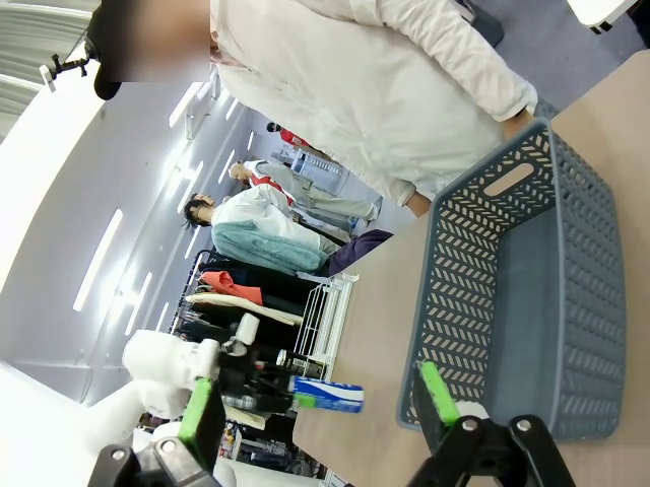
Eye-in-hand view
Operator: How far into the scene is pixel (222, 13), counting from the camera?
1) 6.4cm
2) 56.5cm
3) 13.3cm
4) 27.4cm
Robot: 2) 56.5cm
